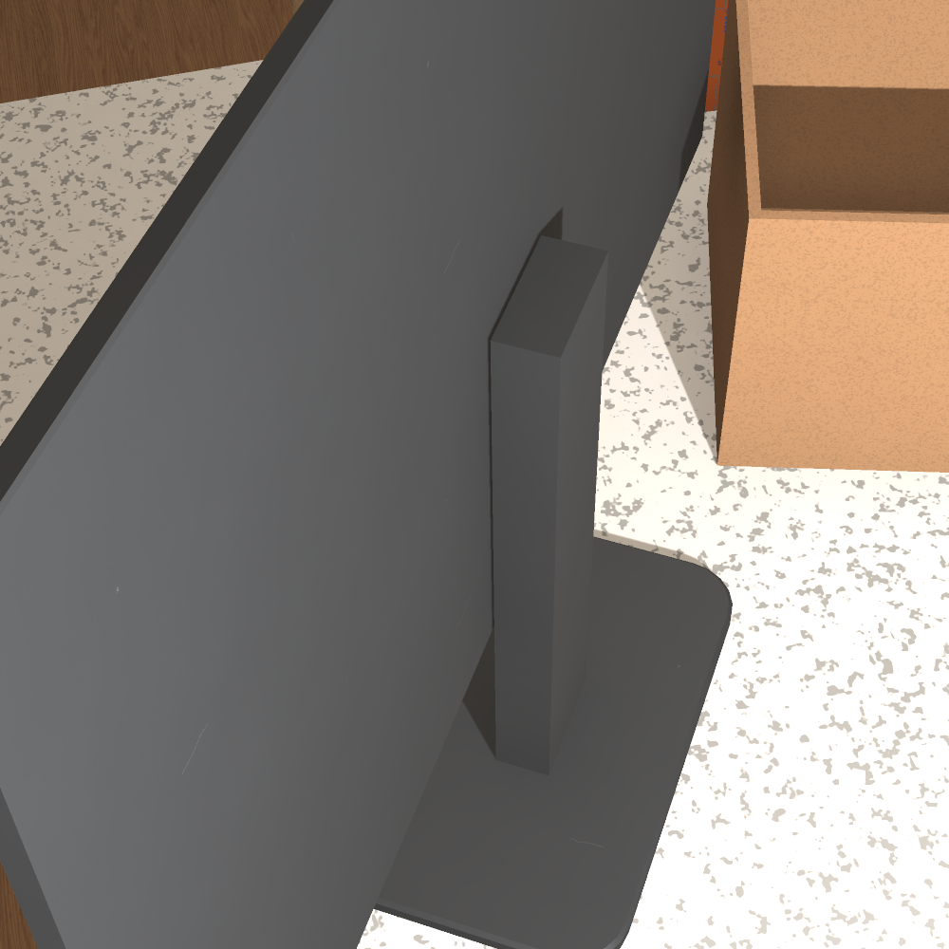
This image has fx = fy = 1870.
Question: Tell me the distance from the camera to the spot at 689,649.
Options: 0.878 metres | 1.700 metres
Answer: 0.878 metres

Question: Now determine: the monitor at 362,508 or the spot at 584,876, which is farther from the camera?
Options: the monitor at 362,508 | the spot at 584,876
Answer: the spot at 584,876

Question: Please tell me the depth of the spot at 52,779 as seen from the camera.
Options: 0.381 metres | 0.083 metres | 0.178 metres
Answer: 0.381 metres

Question: Who is nearer to the camera, the spot at 285,90 or the spot at 912,200?
Options: the spot at 285,90 | the spot at 912,200
Answer: the spot at 285,90

Question: If I'm looking through this camera, how far away is the spot at 714,379?
Options: 1.869 metres | 1.001 metres
Answer: 1.001 metres

Question: How long would a straight line from the monitor at 362,508 to the spot at 714,379 be?
Options: 0.234 metres | 0.489 metres | 0.162 metres | 0.338 metres
Answer: 0.489 metres

Question: Can you measure the spot at 584,876 to the spot at 26,350?
Options: 0.243 metres | 0.438 metres
Answer: 0.438 metres

Question: camera to the spot at 26,350 distance pls
Options: 0.547 metres | 1.025 metres
Answer: 1.025 metres

